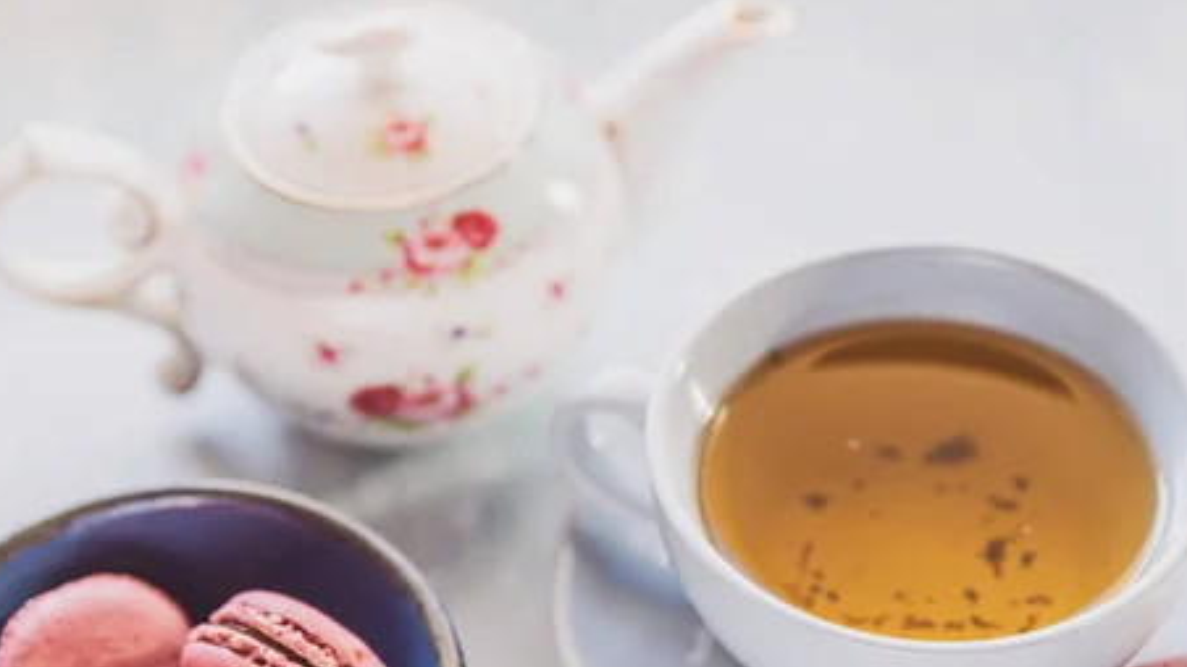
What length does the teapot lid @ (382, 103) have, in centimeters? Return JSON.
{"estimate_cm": 6.8}

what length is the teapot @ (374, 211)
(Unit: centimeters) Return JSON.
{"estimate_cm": 17.4}

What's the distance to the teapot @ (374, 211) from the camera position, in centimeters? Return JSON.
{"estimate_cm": 58.3}

